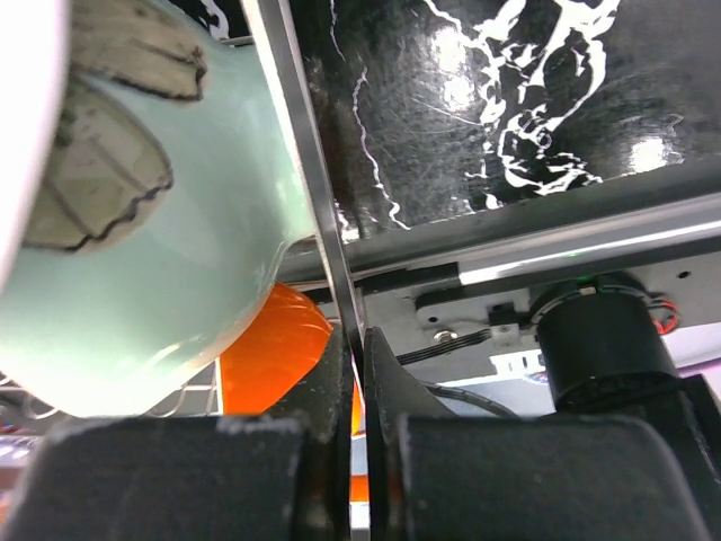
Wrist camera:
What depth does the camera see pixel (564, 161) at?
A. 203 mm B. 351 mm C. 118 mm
A. 203 mm
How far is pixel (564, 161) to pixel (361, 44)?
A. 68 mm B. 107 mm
B. 107 mm
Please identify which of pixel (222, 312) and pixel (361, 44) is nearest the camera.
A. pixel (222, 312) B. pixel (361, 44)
A. pixel (222, 312)
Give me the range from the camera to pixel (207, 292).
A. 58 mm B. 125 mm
B. 125 mm
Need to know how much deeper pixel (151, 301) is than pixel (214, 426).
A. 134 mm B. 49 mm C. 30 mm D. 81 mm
D. 81 mm
